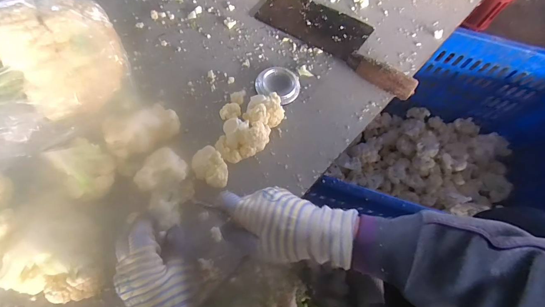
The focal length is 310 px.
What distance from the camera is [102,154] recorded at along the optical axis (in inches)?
13.71

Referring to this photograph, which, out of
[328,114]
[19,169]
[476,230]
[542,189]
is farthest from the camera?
[542,189]

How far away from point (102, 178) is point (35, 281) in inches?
4.79

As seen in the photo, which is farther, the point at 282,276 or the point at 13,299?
the point at 282,276

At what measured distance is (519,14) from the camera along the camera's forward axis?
104.1cm

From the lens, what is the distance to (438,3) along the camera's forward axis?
551 mm

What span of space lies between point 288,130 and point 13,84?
0.323 meters

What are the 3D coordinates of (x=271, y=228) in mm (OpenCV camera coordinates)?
(-2, 72, 292)

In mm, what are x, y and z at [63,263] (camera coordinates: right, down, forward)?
(-208, 109, 279)

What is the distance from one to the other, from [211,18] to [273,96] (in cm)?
19.0

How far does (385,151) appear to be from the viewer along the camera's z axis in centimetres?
75.5

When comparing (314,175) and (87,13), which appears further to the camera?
(314,175)

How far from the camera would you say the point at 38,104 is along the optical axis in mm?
306

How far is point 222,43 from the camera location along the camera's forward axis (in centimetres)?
47.7

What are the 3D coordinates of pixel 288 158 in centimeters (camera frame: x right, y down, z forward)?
(2.0, 0.8, 41.5)

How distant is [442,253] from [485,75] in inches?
20.21

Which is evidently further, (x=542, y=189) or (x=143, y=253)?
(x=542, y=189)

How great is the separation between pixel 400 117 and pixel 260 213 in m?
0.600

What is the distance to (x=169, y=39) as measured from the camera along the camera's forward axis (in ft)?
1.537

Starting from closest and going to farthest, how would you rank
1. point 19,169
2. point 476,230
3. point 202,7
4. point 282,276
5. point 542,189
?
point 476,230 → point 19,169 → point 202,7 → point 282,276 → point 542,189

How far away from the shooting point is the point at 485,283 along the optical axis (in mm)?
244

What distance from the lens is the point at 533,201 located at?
0.682 m

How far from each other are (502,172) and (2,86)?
35.34 inches
